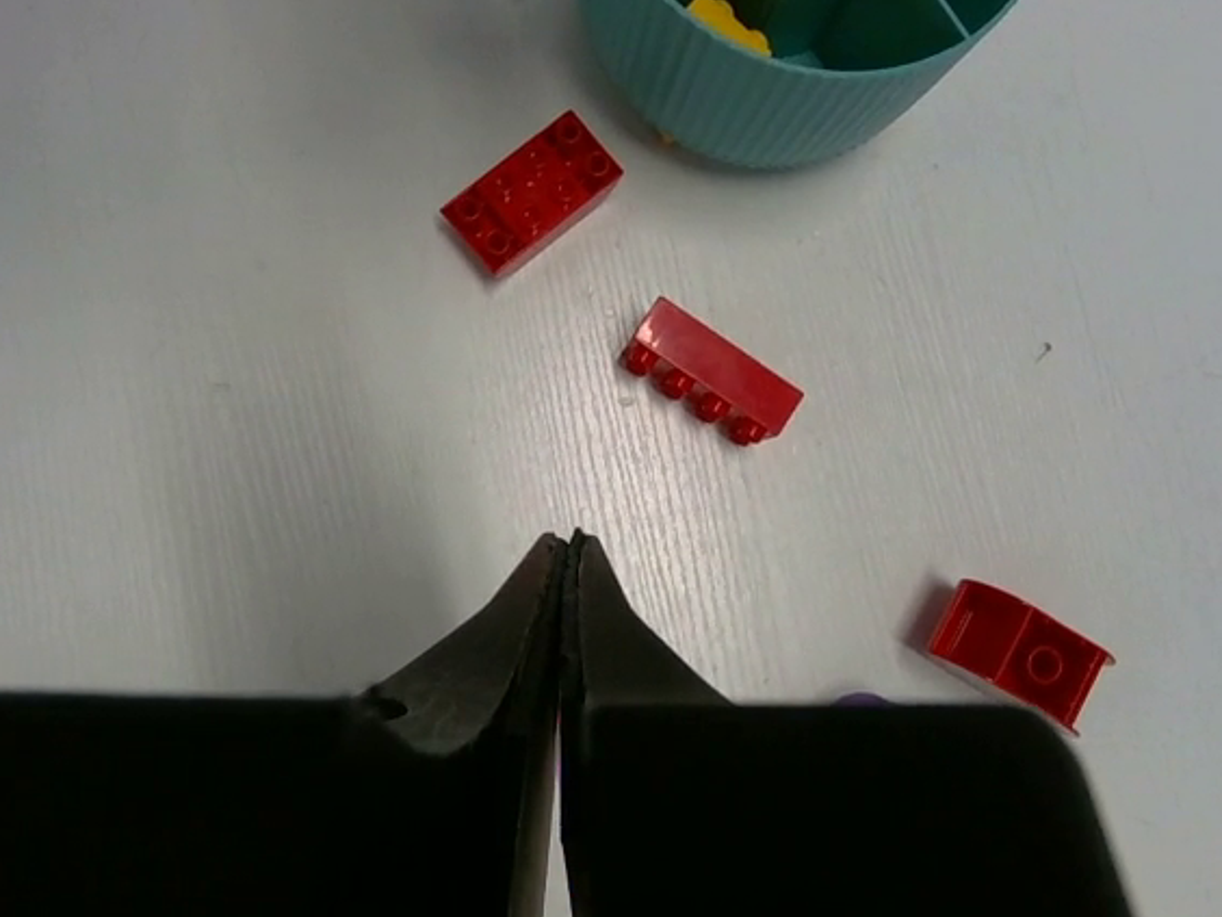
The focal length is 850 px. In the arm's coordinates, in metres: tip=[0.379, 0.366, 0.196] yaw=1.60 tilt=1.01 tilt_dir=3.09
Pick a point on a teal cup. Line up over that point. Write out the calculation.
Teal cup: pixel (867, 11)
Where the gripper would land: (524, 556)
Gap right in the image ≈ 0.105 m
Gap up in the image ≈ 0.180 m
Image right, in the arm's axes = (cos(yaw), sin(yaw)) = (cos(1.60), sin(1.60)) = (-0.029, 1.000)
Image up, in the arm's axes = (-sin(yaw), cos(yaw)) = (-1.000, -0.029)
Move = gap right · image right + gap up · image up = 0.105 · (-0.029, 1.000) + 0.180 · (-1.000, -0.029) = (-0.183, 0.100) m
New position = tip + move = (0.379, 0.366) + (-0.183, 0.100) = (0.196, 0.466) m
Length of the move = √((-0.183)² + 0.100²) = 0.209 m
Lined up already (within 0.02 m)? 0.209 ≥ 0.02, so no
